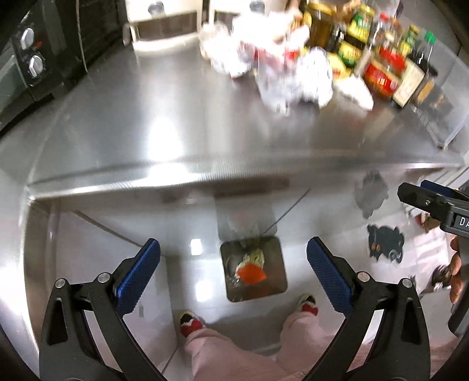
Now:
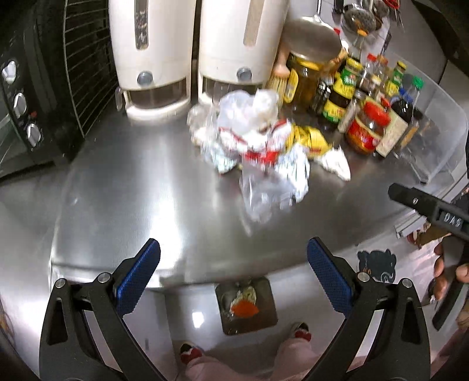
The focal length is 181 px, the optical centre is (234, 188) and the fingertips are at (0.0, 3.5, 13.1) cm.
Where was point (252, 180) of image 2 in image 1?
[270, 76]
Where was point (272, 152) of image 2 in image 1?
[290, 52]
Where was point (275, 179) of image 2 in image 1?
[295, 77]
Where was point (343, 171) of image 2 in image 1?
[364, 101]
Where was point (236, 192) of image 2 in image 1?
[250, 99]
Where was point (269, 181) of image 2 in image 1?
[289, 77]
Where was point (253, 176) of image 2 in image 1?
[271, 71]
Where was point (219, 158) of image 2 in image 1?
[232, 64]
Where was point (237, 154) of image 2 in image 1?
[252, 55]
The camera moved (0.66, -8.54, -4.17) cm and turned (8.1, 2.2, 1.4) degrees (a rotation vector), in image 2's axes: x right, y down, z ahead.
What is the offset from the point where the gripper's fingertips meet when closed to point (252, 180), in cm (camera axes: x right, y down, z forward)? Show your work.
Match in image 1: (270, 76)
Lens distortion: too large to triangulate
Estimated depth: about 21.4 cm
Right of the camera = (x - centre x) * depth / focal length = (252 - 234) * 21.4 / 181 = 2.1 cm
Down from the camera = (y - centre y) * depth / focal length = (180 - 188) * 21.4 / 181 = -0.9 cm
From the fingertips = (right, down, depth) - fingertips = (2.1, -0.9, 21.4) - (0.0, 3.5, 13.1) = (2.1, -4.4, 8.3) cm
Between the fingers? no
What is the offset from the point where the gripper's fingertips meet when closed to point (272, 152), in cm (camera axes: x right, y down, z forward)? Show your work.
Match in image 1: (290, 52)
Lens distortion: too large to triangulate
Estimated depth: about 21.8 cm
Right of the camera: about 4.7 cm
Down from the camera: about -4.5 cm
From the fingertips = (right, down, depth) - fingertips = (4.7, -4.5, 21.8) - (0.0, 3.5, 13.1) = (4.7, -8.0, 8.7) cm
Between the fingers? no
